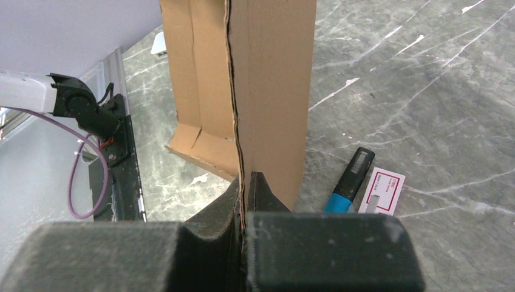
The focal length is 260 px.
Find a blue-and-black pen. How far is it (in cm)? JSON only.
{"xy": [354, 173], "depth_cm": 34.1}
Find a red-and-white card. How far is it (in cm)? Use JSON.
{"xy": [387, 180], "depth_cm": 32.2}
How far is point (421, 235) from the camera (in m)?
0.30
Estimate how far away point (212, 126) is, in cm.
47.3
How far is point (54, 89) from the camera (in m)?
0.46
